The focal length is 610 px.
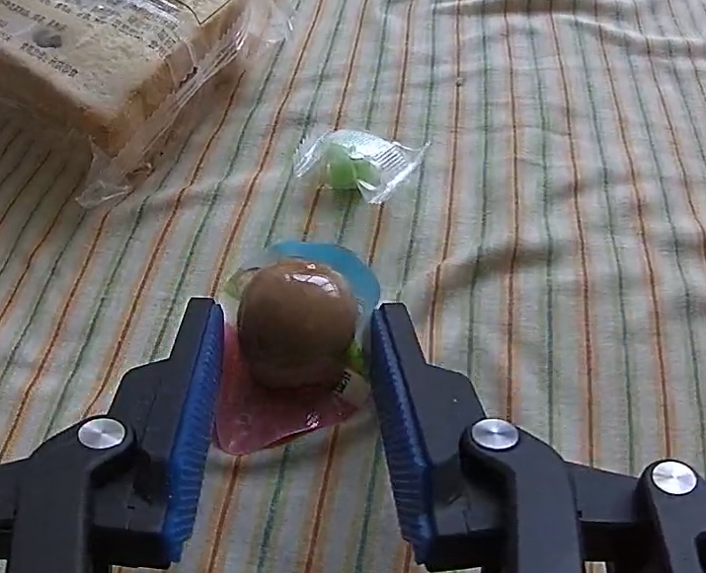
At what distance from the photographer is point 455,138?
0.17 metres

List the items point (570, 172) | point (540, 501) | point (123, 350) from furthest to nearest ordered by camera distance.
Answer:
point (570, 172)
point (123, 350)
point (540, 501)

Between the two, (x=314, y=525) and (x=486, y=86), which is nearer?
(x=314, y=525)

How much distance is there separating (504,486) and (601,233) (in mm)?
95

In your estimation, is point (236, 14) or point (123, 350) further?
point (236, 14)

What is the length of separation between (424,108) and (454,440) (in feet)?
0.40

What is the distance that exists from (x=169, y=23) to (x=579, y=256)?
126mm

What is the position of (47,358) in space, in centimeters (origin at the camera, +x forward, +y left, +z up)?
(13.5, 7.3, -2.0)

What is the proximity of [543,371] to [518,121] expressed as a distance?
8.2 cm

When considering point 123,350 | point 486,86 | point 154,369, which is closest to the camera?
point 154,369

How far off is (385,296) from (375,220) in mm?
24

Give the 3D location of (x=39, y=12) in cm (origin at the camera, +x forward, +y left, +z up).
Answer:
(15.5, 9.6, 8.2)

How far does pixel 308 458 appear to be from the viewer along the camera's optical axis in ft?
0.40

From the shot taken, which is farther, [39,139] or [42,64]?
[39,139]

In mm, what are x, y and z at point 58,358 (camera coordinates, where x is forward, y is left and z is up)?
(135, 70, -20)

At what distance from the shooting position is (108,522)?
6.9 centimetres

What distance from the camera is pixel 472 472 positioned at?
81mm

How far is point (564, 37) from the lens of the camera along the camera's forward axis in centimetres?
19.8

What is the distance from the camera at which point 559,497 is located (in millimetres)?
72

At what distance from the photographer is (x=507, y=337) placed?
0.14 meters

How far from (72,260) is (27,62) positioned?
60 mm

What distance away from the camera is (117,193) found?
0.16 meters

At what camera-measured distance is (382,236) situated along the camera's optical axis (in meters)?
0.15
